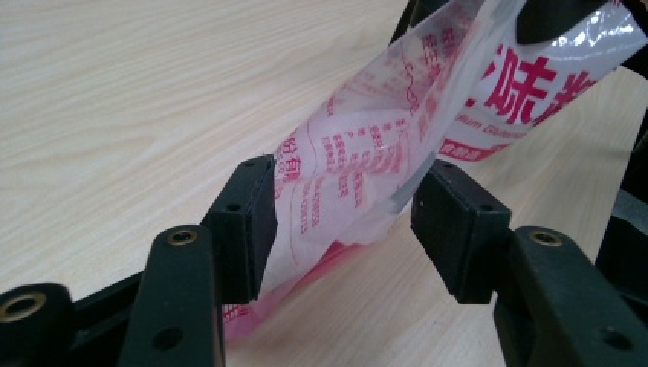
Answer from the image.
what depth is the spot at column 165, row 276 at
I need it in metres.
I'd estimate 0.062 metres.
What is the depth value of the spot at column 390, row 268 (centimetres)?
I'd estimate 17.5 centimetres.
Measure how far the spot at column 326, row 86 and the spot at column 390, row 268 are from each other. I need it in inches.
Straight line: 6.2 inches.
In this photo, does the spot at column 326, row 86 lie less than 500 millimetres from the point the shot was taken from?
Yes.
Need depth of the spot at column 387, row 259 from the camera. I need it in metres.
The camera is 0.178 metres from the spot at column 387, row 259.
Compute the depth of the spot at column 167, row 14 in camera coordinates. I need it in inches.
The spot at column 167, row 14 sits about 11.5 inches away.
